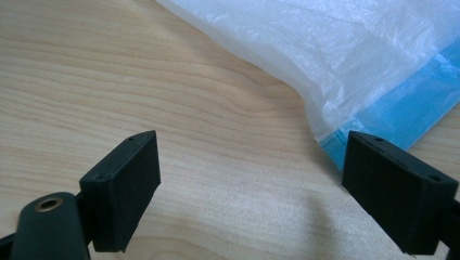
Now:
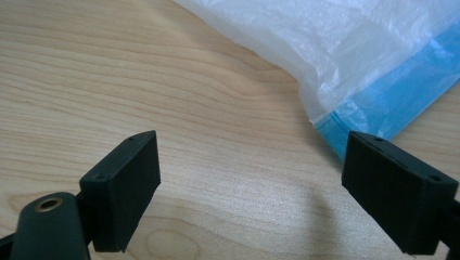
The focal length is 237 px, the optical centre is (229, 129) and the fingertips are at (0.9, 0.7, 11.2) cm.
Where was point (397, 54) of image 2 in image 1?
[402, 69]
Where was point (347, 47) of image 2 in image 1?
[352, 63]
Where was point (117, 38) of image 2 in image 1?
[122, 53]
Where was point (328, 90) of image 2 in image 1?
[332, 108]
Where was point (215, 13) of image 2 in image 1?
[219, 29]
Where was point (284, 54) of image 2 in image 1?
[289, 71]
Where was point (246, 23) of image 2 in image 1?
[250, 40]
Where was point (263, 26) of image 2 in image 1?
[267, 43]
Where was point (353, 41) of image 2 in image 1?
[357, 57]
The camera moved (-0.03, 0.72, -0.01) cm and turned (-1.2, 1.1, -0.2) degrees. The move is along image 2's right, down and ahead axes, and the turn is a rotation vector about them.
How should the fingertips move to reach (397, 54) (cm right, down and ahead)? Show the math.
Match in image 1: (402, 69)
Lens distortion: small
Without the rotation = (402, 69) rotated by (1.2, -1.1, 0.2) degrees = (396, 65)
Shift in y = 65 − 54 = 11 px
Pixels from centre = 65 − 129 = -64 px
Depth = (focal length × move down − pixels from centre × move ahead) / shift = (237 × 0.72 − (-64) × (-0.01)) / 11 = (170.64 − 0.64) / 11 = 170 / 11 = 15.5 cm
Right of the camera = (x − centre x) × depth / focal length = (397 − 229) × 15.5 / 237 = 11.0 cm
Down from the camera = (y − centre y) × depth / focal length = (54 − 129) × 15.5 / 237 = -4.9 cm
Offset = (right, down, depth) − fingertips = (11.0, -4.9, 15.5) − (0.9, 0.7, 11.2) = (10.1, -5.6, 4.3) cm
Would the fingertips close on that exact spot? no
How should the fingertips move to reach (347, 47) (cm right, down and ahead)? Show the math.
Match in image 1: (352, 63)
Lens distortion: small
Without the rotation = (352, 63) rotated by (1.2, -1.1, 0.2) degrees = (347, 59)
Shift in y = 59 − 47 = 12 px
Pixels from centre = 59 − 129 = -70 px
Depth = (focal length × move down − pixels from centre × move ahead) / shift = (237 × 0.72 − (-70) × (-0.01)) / 12 = (170.64 − 0.7) / 12 = 169.94 / 12 = 14.2 cm
Right of the camera ≈ 7.2 cm
Down from the camera ≈ -5.0 cm
Offset = (right, down, depth) − fingertips = (7.2, -5.0, 14.2) − (0.9, 0.7, 11.2) = (6.3, -5.7, 3.0) cm
Would the fingertips close on that exact spot? no
